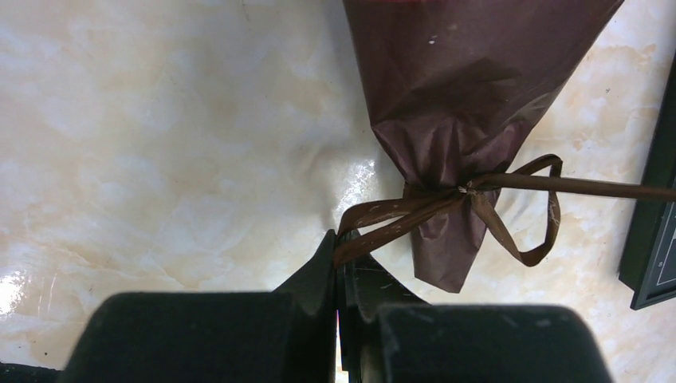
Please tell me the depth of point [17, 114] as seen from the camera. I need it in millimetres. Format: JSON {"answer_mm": 119}
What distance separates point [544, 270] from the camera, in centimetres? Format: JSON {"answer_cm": 21.7}
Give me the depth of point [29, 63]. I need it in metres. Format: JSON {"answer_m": 0.113}
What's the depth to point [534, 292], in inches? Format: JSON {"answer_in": 8.8}
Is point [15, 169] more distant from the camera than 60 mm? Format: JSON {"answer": true}
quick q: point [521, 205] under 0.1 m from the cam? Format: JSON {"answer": false}
